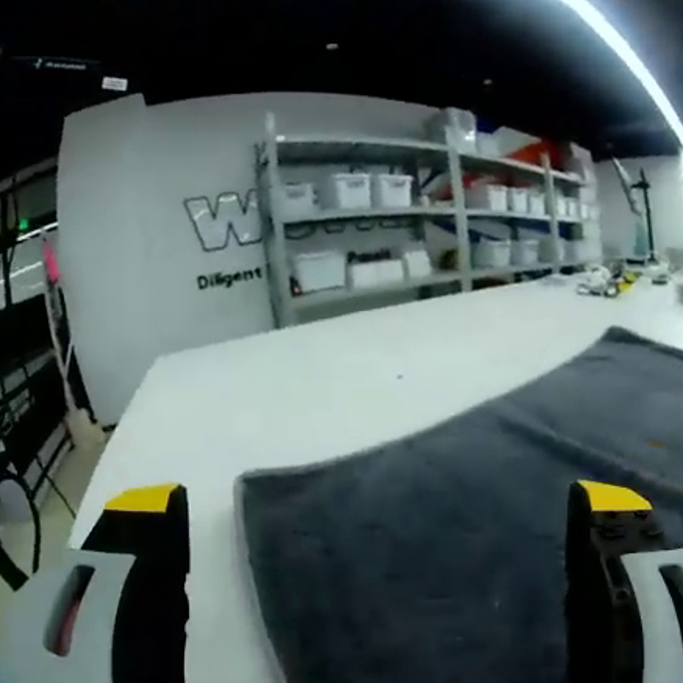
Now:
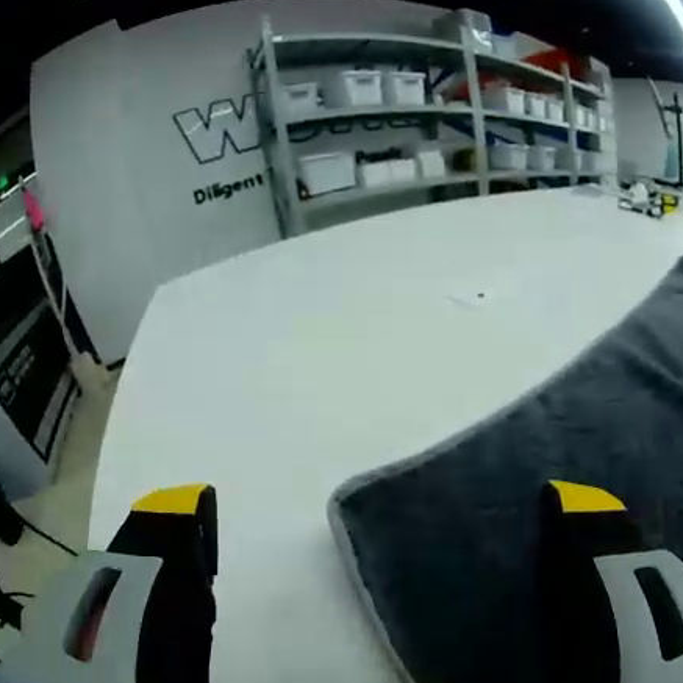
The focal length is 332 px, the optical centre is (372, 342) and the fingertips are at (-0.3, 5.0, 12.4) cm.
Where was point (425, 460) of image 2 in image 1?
[310, 470]
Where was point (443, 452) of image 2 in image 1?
[323, 467]
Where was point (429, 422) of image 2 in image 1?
[328, 452]
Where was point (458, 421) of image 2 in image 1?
[345, 450]
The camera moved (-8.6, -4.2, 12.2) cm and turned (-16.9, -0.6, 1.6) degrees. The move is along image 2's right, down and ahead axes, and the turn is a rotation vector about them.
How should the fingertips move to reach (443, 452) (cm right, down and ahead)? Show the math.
Same point in image 1: (323, 467)
Lens distortion: small
With the camera's turn undone = (323, 467) rotated by (16.9, 0.6, -1.6) degrees = (331, 365)
Disparity in x = 331 - 443 = -112 px
Pixels from centre = 331 - 372 = -41 px
Depth = (focal length × move right - pixels from centre × move ahead) / disparity = (332 × (-8.6) - (-41) × 12.2) / (-112) = (-2855.2 - (-500.2)) / (-112) = -2355 / (-112) = 21.0 cm
Right of the camera ≈ 4.7 cm
Down from the camera ≈ 7.4 cm
Offset = (right, down, depth) - fingertips = (4.7, 7.4, 21.0) - (-0.3, 5.0, 12.4) = (5.0, 2.4, 8.6) cm
Between the fingers? no
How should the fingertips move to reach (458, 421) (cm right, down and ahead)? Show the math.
Same point in image 1: (345, 450)
Lens distortion: small
With the camera's turn undone = (345, 450) rotated by (16.9, 0.6, -1.6) degrees = (351, 349)
Disparity in x = 351 - 458 = -107 px
Pixels from centre = 351 - 372 = -21 px
Depth = (focal length × move right - pixels from centre × move ahead) / disparity = (332 × (-8.6) - (-21) × 12.2) / (-107) = (-2855.2 - (-256.2)) / (-107) = -2599 / (-107) = 24.3 cm
Right of the camera ≈ 6.6 cm
Down from the camera ≈ 6.0 cm
Offset = (right, down, depth) - fingertips = (6.6, 6.0, 24.3) - (-0.3, 5.0, 12.4) = (6.9, 1.0, 11.9) cm
Between the fingers? no
